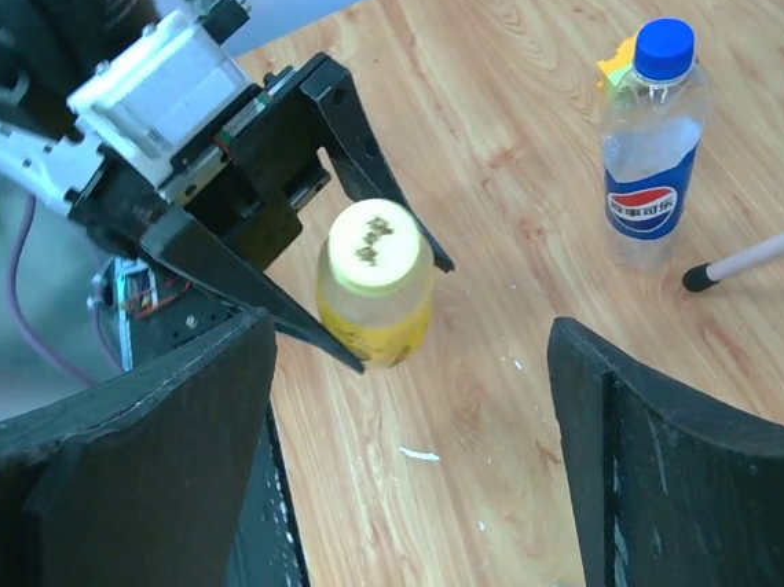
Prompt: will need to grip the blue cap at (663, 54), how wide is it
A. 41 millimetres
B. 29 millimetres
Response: B

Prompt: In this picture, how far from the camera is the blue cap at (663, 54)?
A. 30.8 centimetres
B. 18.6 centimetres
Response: A

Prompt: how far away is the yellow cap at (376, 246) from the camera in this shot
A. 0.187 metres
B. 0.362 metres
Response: A

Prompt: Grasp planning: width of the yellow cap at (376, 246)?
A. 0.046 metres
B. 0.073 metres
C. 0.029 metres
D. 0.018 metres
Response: C

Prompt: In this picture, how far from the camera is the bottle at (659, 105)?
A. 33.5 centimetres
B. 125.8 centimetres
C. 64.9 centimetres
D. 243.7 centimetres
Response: A

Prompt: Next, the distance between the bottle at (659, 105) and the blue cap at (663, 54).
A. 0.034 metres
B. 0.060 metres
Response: A

